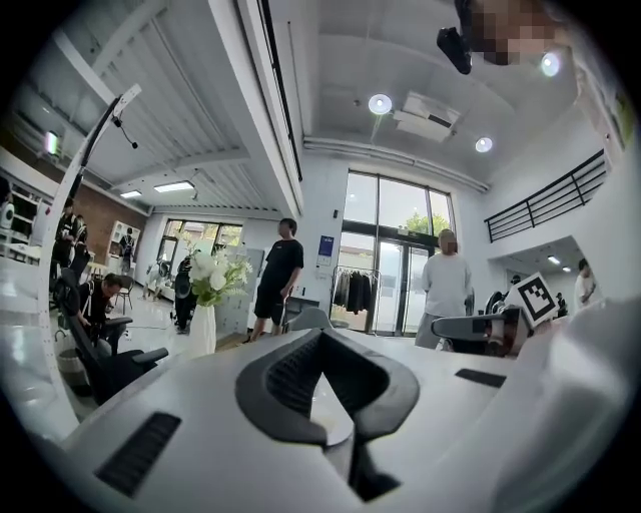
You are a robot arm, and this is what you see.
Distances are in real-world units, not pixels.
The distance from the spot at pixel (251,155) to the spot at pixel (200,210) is 3.3 meters.
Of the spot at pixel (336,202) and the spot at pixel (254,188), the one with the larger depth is the spot at pixel (336,202).
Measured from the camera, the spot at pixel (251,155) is 1.5 meters away.
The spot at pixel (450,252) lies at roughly 1.3 meters from the camera.
